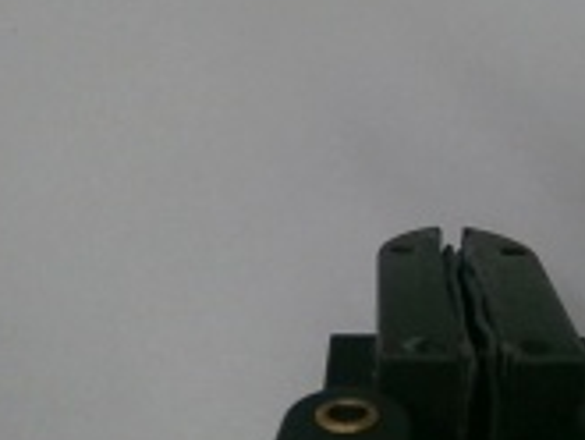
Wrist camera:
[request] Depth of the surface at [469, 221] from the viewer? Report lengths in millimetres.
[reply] The camera is 144 millimetres from the surface at [469, 221].
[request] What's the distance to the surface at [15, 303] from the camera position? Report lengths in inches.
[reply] It's roughly 6.2 inches from the lens.
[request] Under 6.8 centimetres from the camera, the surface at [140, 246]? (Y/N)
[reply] N
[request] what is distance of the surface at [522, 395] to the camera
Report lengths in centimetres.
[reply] It's roughly 7.1 centimetres from the lens.
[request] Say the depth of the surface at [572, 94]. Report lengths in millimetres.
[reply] It's about 153 millimetres away.
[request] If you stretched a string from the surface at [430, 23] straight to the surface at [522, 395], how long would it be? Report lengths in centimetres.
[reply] Straight line: 11.7 centimetres.
